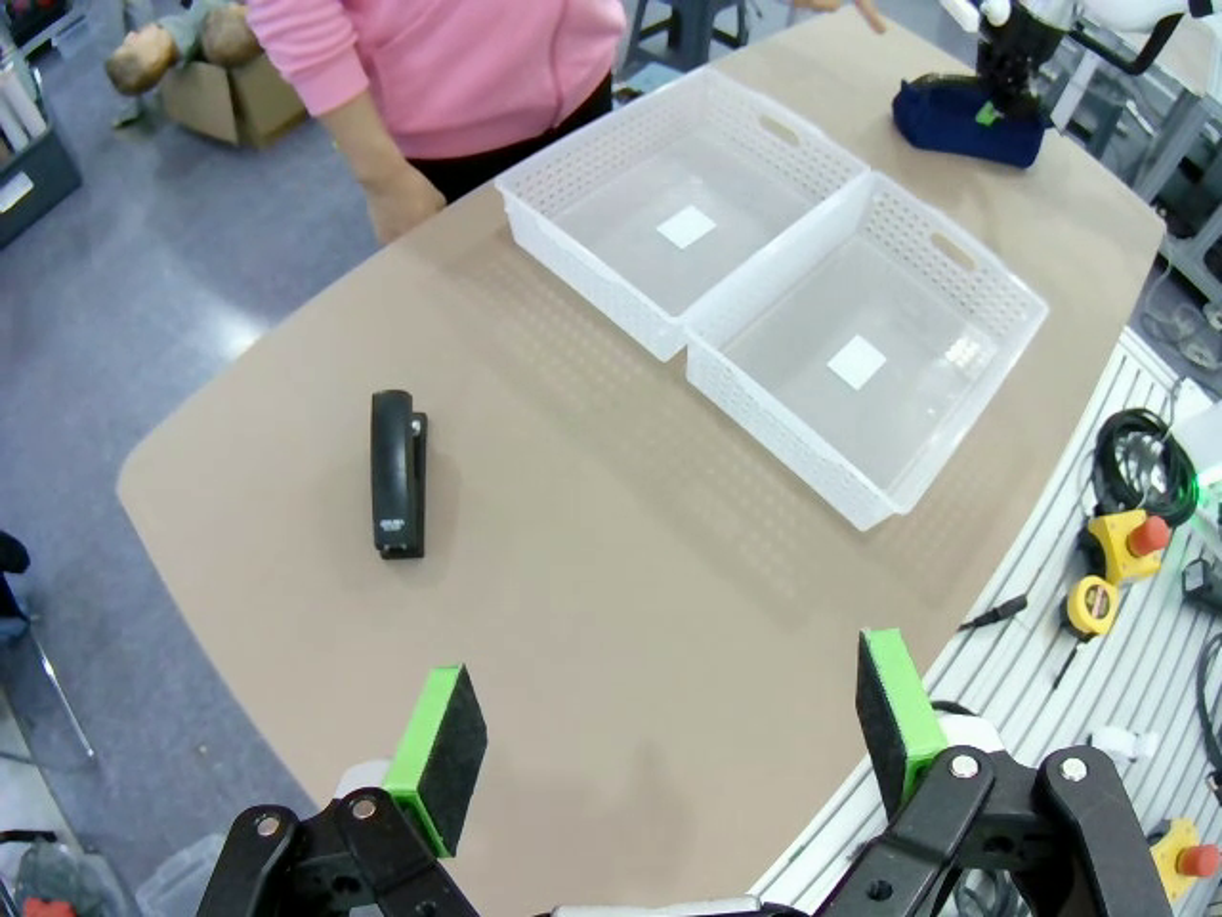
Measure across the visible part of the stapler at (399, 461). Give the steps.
Actual size ~ 12.1 cm
Edges: (399, 390), (399, 558)
Size in the image = 558 - 390 = 168 px
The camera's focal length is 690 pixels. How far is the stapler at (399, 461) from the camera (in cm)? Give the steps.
Distance = focal length * actual size / size in the image = 690 * 12.1 / 168 = 49.7 cm
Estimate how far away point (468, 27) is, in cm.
60.9
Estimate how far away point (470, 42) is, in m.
0.626
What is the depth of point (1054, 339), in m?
0.623
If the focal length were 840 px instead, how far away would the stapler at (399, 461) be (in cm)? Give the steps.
Distance = focal length * actual size / size in the image = 840 * 12.1 / 168 = 60.5 cm
